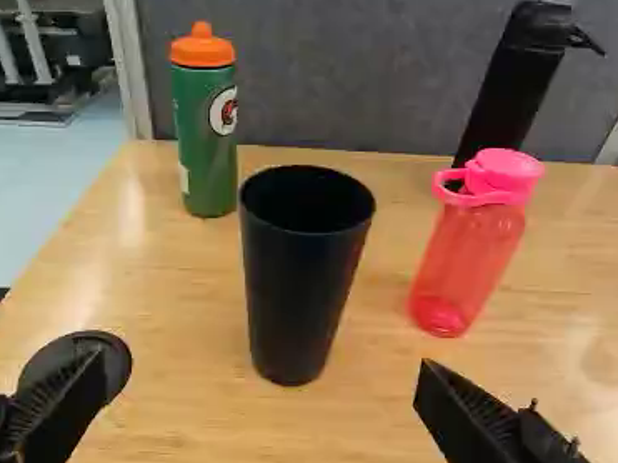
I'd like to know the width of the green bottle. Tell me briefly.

Something like 0.073 m.

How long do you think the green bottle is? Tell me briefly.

Somewhere around 0.218 m.

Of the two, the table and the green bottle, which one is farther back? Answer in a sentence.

The green bottle is further away.

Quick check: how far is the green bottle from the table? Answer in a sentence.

That's roughly 0.319 m.

